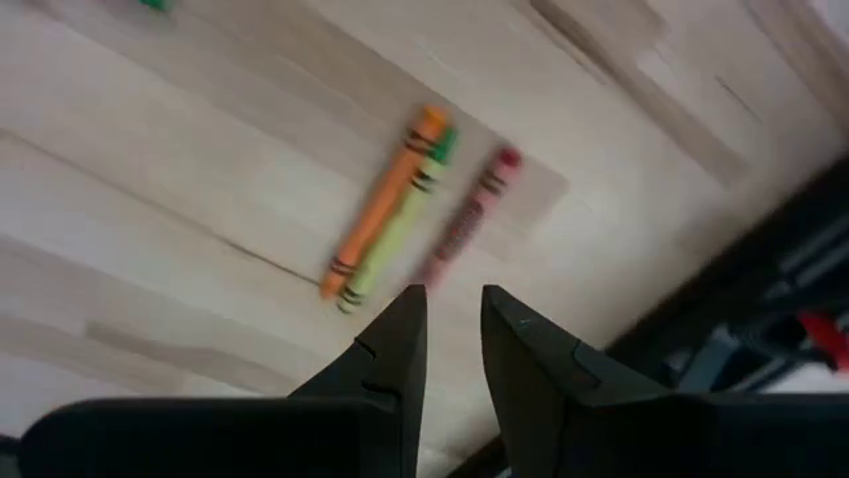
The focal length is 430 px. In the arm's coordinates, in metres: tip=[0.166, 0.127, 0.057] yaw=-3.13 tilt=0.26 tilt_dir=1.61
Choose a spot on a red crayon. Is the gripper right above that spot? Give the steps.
Red crayon: at (496, 178)
Spot straight below the gripper: (452, 182)
Error right in the picture ≈ 0.017 m
Error up in the picture ≈ 0.002 m
Picture right, in the arm's axes = (cos(yaw), sin(yaw)) = (cos(-3.13), sin(-3.13)) = (-1.000, -0.012)
Picture up, in the arm's axes = (-sin(yaw), cos(yaw)) = (0.012, -1.000)
Move = error right × picture right + error up × picture up = 0.017 × (-1.000, -0.012) + 0.002 × (0.012, -1.000) = (-0.017, -0.002) m
Goal = tip + move = (0.166, 0.127) + (-0.017, -0.002) = (0.149, 0.125) m
Length of the move = √((-0.017)² + (-0.002)²) = 0.017 m
Lined up (within 0.02 m)? 0.017 < 0.02, so yes
